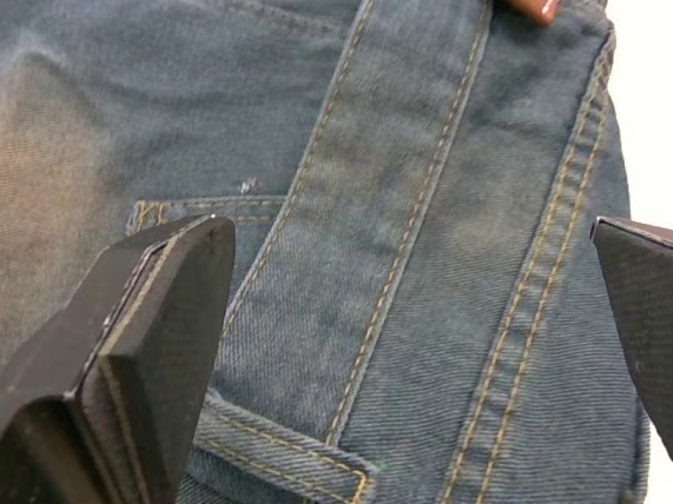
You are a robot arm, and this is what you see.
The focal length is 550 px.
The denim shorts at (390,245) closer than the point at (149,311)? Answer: no
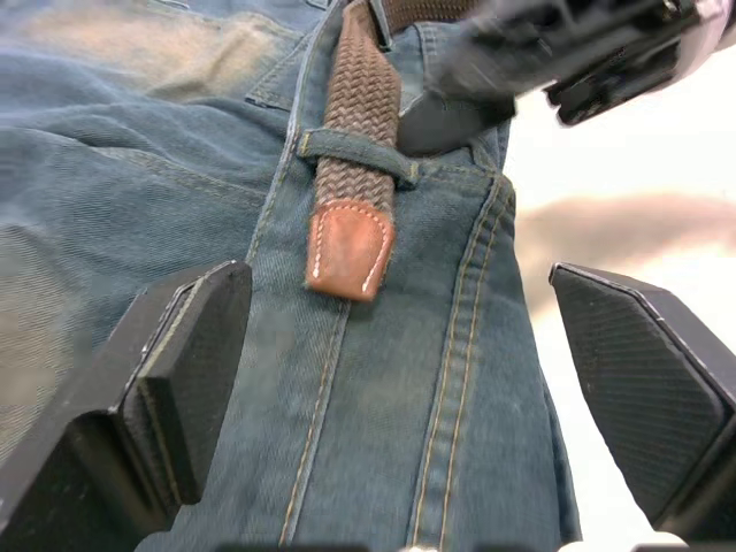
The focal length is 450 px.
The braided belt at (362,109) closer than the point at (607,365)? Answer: no
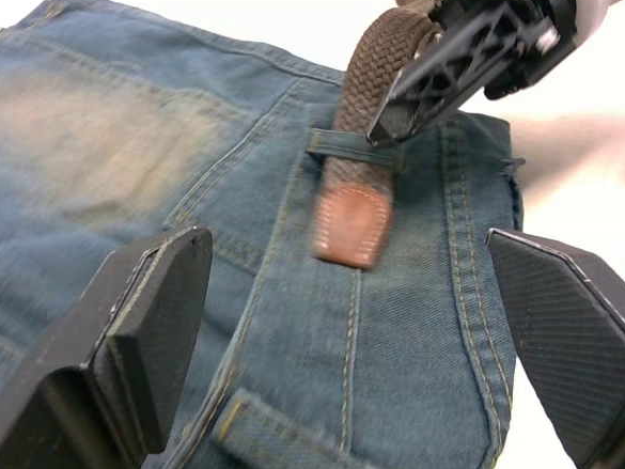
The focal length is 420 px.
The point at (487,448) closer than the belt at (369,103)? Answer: yes
